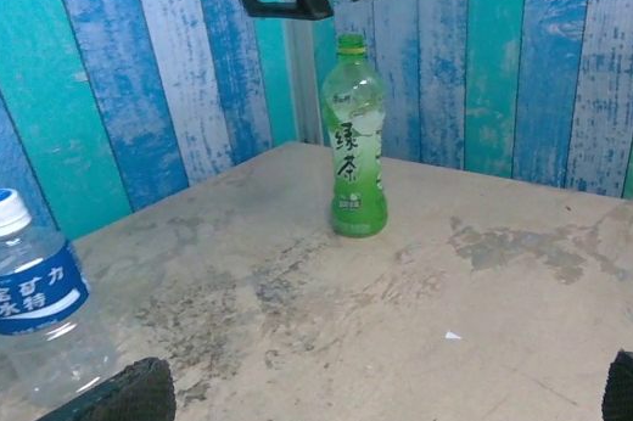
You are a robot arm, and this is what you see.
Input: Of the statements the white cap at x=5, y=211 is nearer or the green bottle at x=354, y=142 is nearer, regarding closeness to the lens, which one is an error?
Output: the green bottle is nearer
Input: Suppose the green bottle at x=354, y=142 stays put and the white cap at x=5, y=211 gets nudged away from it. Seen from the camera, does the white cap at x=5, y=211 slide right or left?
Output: left
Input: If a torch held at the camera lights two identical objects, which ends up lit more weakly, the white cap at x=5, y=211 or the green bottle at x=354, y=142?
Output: the green bottle
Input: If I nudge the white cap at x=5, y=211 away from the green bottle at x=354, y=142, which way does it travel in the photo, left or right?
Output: left
